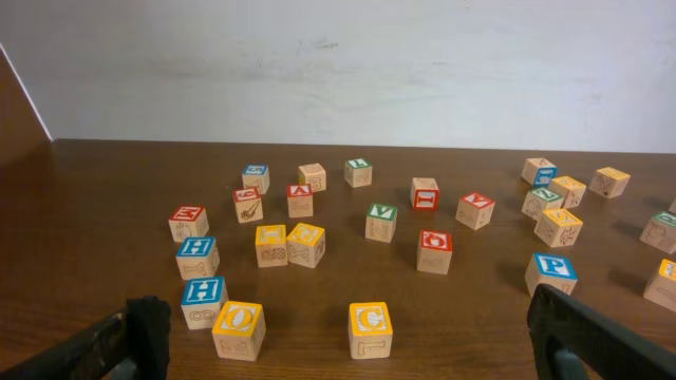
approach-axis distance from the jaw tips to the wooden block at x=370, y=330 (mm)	113
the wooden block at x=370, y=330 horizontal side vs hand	right
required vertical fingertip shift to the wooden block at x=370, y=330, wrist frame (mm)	down 133
